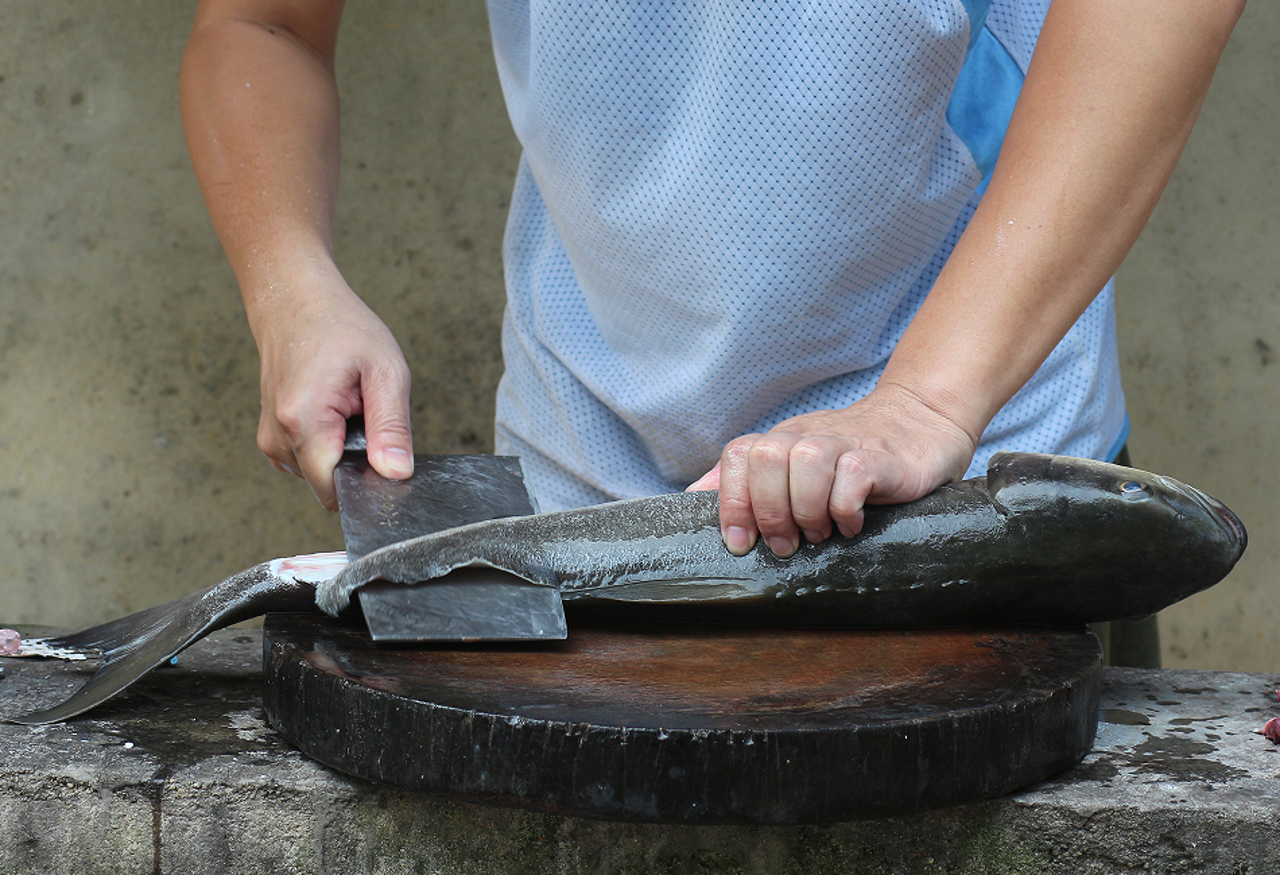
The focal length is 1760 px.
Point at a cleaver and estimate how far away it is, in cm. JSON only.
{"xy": [437, 513], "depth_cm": 100.6}
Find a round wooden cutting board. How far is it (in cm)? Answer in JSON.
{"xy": [694, 716], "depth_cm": 81.4}
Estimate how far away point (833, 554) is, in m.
0.947
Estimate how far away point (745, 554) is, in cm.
94.8
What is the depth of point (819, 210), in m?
1.044
